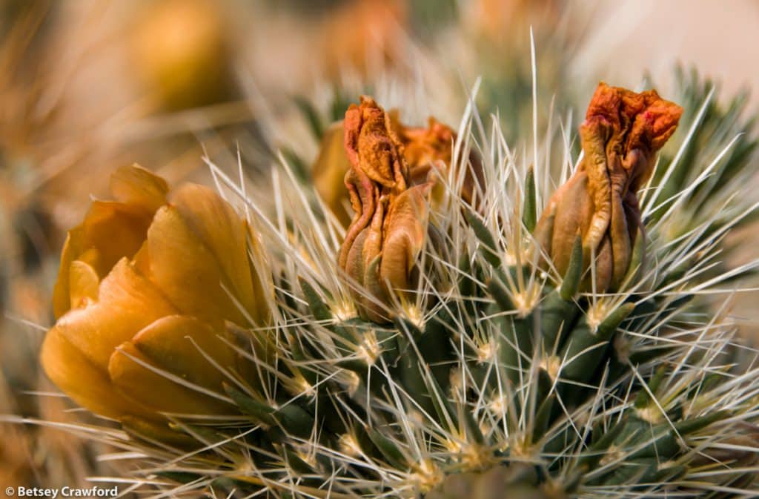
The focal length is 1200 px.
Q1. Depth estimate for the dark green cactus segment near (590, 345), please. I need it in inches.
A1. Close to 6.3 inches.

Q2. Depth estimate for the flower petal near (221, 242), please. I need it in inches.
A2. Close to 6.4 inches.

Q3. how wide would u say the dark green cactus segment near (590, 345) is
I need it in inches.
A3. Just about 0.2 inches.

